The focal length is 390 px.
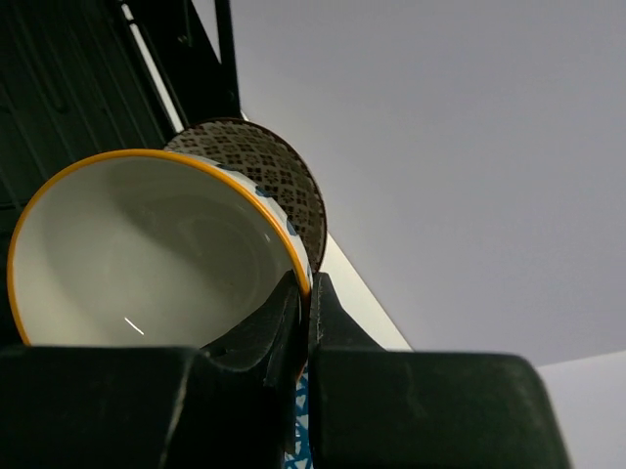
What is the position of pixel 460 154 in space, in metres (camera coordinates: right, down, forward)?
(0.181, -0.101, 0.499)

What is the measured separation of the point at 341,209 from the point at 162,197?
1.422 ft

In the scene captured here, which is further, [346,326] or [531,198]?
[531,198]

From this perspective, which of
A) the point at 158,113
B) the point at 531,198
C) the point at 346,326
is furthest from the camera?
the point at 531,198

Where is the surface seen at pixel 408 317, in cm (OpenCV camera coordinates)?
(16.3, 15.7, 71.8)

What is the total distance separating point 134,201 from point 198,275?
43 mm

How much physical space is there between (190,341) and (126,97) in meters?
0.20

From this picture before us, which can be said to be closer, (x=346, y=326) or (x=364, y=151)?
(x=346, y=326)

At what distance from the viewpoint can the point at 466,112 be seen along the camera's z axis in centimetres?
46.2

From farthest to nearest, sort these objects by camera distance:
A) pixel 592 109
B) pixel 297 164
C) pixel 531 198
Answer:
1. pixel 531 198
2. pixel 592 109
3. pixel 297 164

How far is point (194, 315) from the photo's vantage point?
175 mm

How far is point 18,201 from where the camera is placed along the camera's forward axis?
0.20 meters

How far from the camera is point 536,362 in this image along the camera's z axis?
0.77 metres

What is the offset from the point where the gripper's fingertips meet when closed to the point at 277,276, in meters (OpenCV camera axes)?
(-0.013, -0.001, 0.011)

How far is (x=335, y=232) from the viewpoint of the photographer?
604 mm

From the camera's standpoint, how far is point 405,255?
621 millimetres

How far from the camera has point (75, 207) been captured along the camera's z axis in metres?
0.14

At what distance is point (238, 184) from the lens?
0.400ft

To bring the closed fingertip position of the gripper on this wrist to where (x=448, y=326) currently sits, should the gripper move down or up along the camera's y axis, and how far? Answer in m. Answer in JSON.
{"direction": "down", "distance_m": 0.159}

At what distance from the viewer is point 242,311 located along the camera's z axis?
6.82 inches

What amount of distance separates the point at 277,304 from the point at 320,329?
0.85 inches

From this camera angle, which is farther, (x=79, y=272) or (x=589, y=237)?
(x=589, y=237)

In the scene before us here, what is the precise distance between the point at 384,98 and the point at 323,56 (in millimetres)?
88

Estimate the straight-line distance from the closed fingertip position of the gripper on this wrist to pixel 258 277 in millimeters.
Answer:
28

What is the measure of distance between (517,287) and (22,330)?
0.67 m

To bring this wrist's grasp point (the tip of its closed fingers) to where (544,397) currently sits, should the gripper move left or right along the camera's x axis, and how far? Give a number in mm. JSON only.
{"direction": "right", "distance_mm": 24}

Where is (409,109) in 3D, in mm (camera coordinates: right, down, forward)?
(108, -150, 468)
